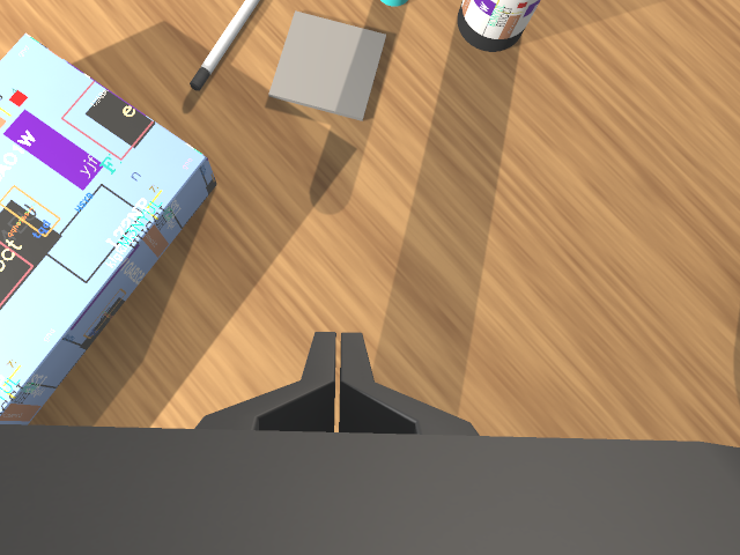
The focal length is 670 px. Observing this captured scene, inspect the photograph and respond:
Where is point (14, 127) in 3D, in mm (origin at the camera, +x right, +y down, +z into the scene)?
(-198, -83, 364)

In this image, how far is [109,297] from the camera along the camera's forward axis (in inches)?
14.41

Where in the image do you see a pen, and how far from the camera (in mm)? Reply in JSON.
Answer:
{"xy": [222, 44], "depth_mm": 426}

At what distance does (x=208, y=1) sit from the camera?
17.34 inches

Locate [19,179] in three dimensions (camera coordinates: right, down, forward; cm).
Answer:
(-19.2, -5.3, 35.7)

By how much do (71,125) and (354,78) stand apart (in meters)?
0.176

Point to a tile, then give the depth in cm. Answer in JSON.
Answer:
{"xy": [327, 66], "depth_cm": 43.4}

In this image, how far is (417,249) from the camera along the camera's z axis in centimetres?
41.7

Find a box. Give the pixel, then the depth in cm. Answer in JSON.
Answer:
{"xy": [12, 239], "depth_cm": 35.0}

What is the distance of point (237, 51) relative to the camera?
435 mm

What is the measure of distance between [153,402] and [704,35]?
43.0 cm

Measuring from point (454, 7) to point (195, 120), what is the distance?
0.619ft

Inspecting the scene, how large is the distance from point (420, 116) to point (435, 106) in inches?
0.47

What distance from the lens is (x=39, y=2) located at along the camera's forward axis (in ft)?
1.408

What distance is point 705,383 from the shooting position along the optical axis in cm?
41.5

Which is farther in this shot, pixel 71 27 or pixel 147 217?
pixel 71 27

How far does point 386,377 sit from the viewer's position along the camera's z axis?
1.305ft

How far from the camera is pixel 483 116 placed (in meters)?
0.440
